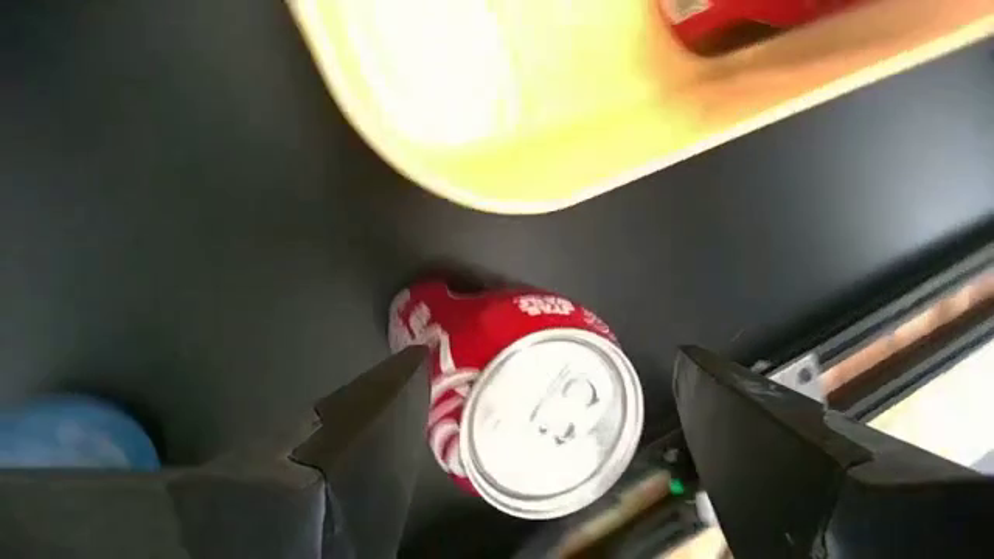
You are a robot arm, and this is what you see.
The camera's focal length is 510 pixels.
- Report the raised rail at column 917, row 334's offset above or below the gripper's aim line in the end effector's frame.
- down by 10.3 centimeters
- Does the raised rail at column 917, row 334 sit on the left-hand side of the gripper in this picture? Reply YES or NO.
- NO
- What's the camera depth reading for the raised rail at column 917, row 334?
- 35.6 centimeters
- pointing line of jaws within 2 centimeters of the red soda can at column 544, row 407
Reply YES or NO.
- NO
